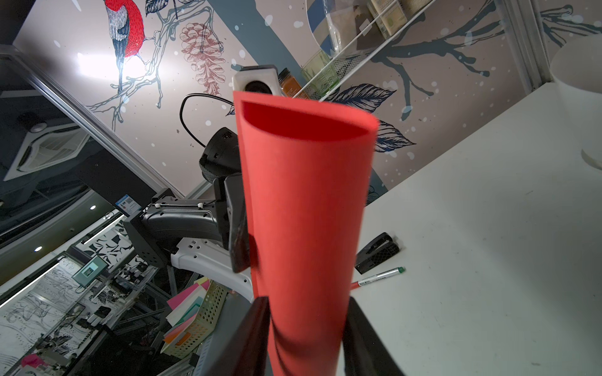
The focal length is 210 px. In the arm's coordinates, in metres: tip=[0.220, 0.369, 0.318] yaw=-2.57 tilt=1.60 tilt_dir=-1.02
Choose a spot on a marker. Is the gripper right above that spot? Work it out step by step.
Marker: pixel (398, 270)
Going straight down, the gripper lands at: (303, 306)
Gap right in the image ≈ 0.013 m
Gap up in the image ≈ 0.260 m
Image right, in the arm's axes = (cos(yaw), sin(yaw)) = (cos(-2.57), sin(-2.57)) = (-0.841, -0.541)
Image up, in the arm's axes = (-sin(yaw), cos(yaw)) = (0.541, -0.841)
Move = gap right × image right + gap up × image up = 0.013 × (-0.841, -0.541) + 0.260 × (0.541, -0.841) = (0.130, -0.226) m
Target = tip + move = (0.220, 0.369) + (0.130, -0.226) = (0.350, 0.143) m
Distance to move = √(0.130² + (-0.226)²) = 0.261 m
Lined up (within 0.02 m)? 0.261 ≥ 0.02, so no
